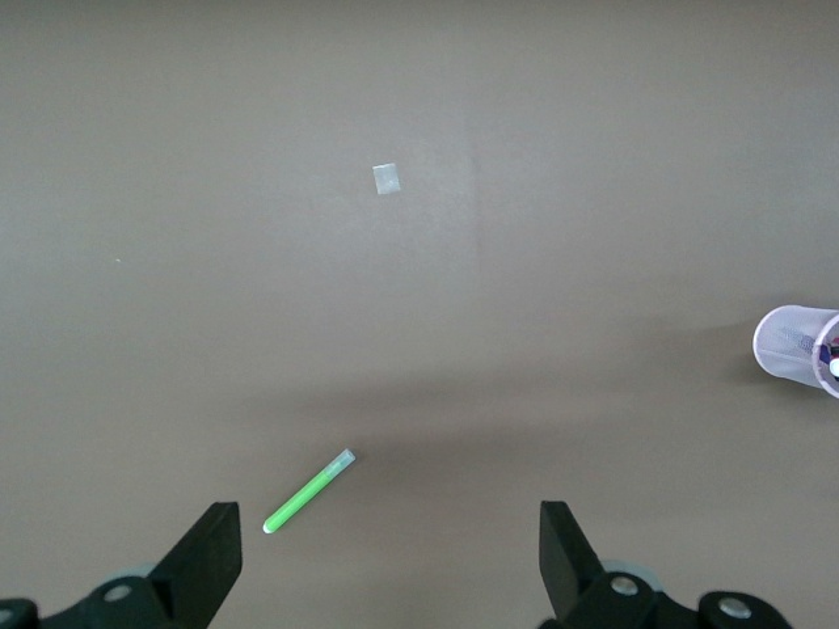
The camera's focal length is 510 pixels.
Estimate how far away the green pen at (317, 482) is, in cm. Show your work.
Physical size ~ 13.7 cm
Edge pixels: (264, 531), (352, 452)
Size in pixels = sqrt((352 - 264)**2 + (531 - 452)**2) = 118 px
Depth = focal length * physical size / size in pixels = 510 * 13.7 / 118 = 59.2 cm
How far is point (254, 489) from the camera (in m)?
0.577
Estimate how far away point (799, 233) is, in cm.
54.7
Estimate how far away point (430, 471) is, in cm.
57.5
